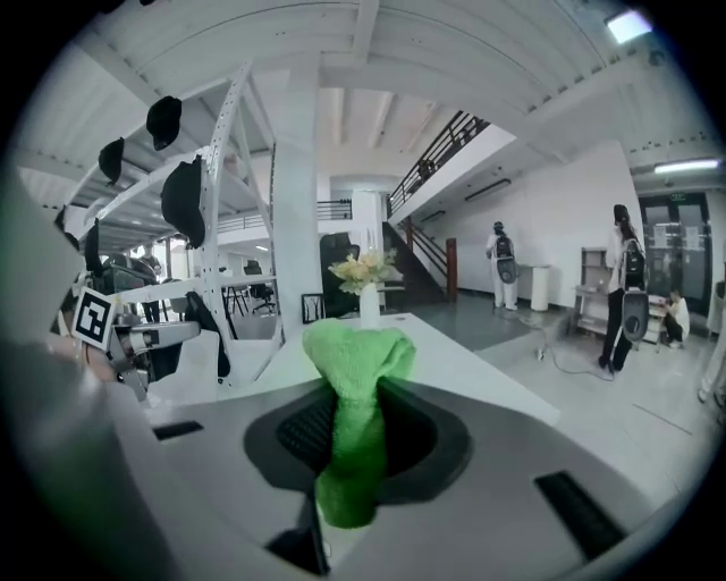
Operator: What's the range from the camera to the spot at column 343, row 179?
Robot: I'd estimate 5.52 m.
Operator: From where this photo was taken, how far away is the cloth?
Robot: Estimated at 0.09 m.
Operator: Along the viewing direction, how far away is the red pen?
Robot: I'd need a view that shows the red pen, and this one doesn't.
